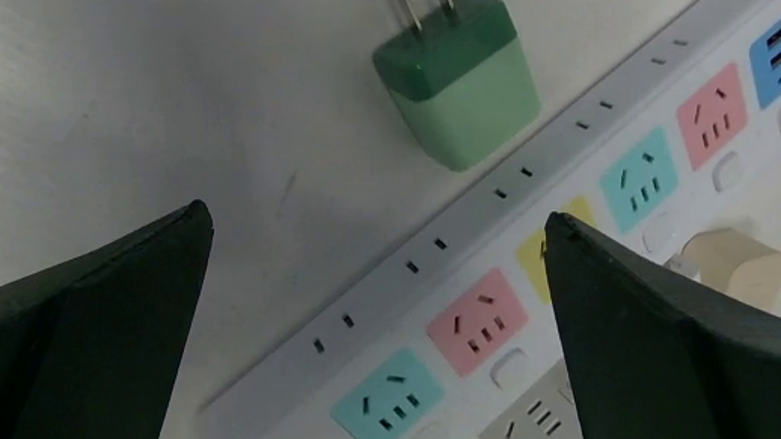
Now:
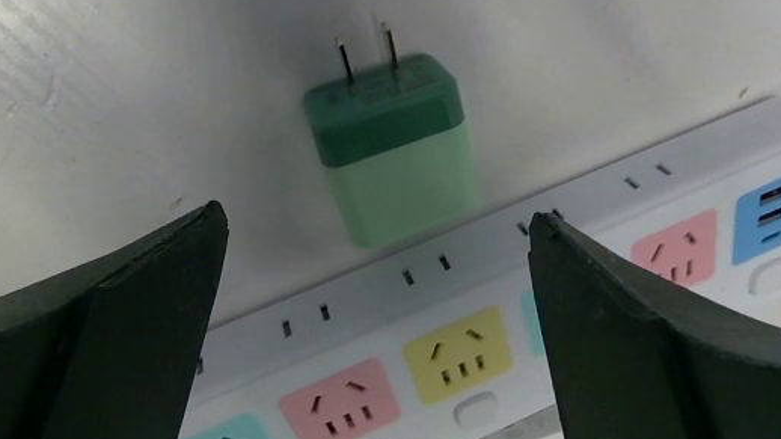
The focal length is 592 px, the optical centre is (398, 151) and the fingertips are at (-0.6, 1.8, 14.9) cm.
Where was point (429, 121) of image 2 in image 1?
[489, 43]
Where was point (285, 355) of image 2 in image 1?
[422, 285]
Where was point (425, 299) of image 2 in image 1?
[523, 204]
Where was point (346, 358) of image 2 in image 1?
[472, 274]
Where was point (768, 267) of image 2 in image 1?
out of view
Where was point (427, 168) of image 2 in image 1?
[498, 83]
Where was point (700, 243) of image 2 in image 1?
[729, 96]
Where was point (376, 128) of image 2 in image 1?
[446, 60]
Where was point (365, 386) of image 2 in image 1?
[493, 298]
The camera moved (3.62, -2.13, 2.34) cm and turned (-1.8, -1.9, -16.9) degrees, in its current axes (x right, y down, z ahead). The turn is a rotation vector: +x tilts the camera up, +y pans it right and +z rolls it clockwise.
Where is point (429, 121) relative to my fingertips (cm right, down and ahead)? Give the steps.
Match in image 1: (489, 43)
Lens distortion: small
With the camera's turn undone = (489, 43) rotated by (1.8, 1.9, 16.9) degrees = (540, 58)
Parallax in x = 540 - 429 = 111 px
Pixels from centre = 540 - 398 = 142 px
Depth = (focal length · move right - pixels from centre · move ahead) / parallax = (592 · 3.62 - 142 · 2.34) / 111 = (2143.04 - 332.28) / 111 = 1810.76 / 111 = 16.3 cm
Right of the camera = (x - centre x) · depth / focal length = (429 - 398) · 16.3 / 592 = 0.9 cm
Down from the camera = (y - centre y) · depth / focal length = (121 - 151) · 16.3 / 592 = -0.8 cm
From the fingertips = (right, down, depth) - fingertips = (0.9, -0.8, 16.3) - (-0.6, 1.8, 14.9) = (1.5, -2.6, 1.4) cm
Would the fingertips close on that exact spot? no
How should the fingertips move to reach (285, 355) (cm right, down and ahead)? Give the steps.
Match in image 1: (422, 285)
Lens distortion: small
With the camera's turn undone = (422, 285) rotated by (1.8, 1.9, 16.9) degrees = (404, 270)
Parallax in x = 404 - 285 = 119 px
Pixels from centre = 404 - 398 = 6 px
Depth = (focal length · move right - pixels from centre · move ahead) / parallax = (592 · 3.62 - 6 · 2.34) / 119 = (2143.04 - 14.04) / 119 = 2129 / 119 = 17.9 cm
Right of the camera = (x - centre x) · depth / focal length = (285 - 398) · 17.9 / 592 = -3.4 cm
Down from the camera = (y - centre y) · depth / focal length = (355 - 151) · 17.9 / 592 = 6.2 cm
From the fingertips = (right, down, depth) - fingertips = (-3.4, 6.2, 17.9) - (-0.6, 1.8, 14.9) = (-2.8, 4.4, 3.0) cm
Would the fingertips close on that exact spot? no
